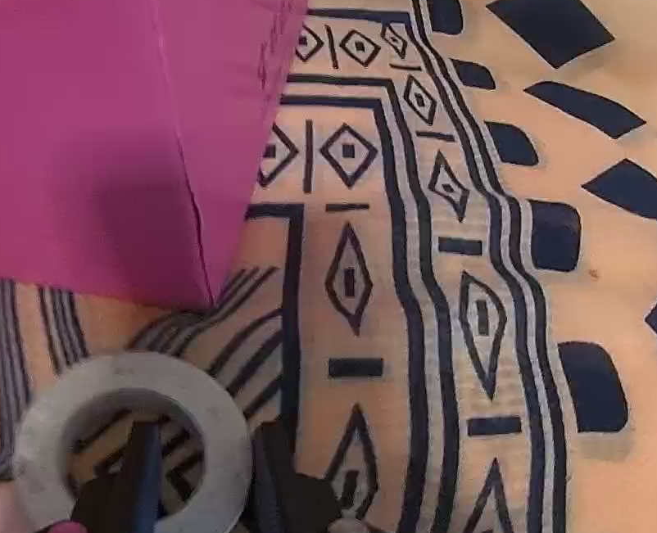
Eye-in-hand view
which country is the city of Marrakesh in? Marrakesh is in Morocco.
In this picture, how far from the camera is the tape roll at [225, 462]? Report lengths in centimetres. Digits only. 11.1
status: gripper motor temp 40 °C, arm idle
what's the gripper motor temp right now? The gripper motor is at 40 °C.
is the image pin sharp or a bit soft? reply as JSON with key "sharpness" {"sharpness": "a bit soft"}
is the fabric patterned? Yes, it has a dark printed pattern.
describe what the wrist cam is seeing A peach-orange cloth with dark blue diamonds, bars and stripes fills most of the view. A magenta box-like object sits at the upper left, and a grey ring like a roll of tape is at the lower left. Dark gripper fingers reach in from the bottom edge, over the ring.
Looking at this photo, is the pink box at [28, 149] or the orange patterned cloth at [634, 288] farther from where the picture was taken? orange patterned cloth
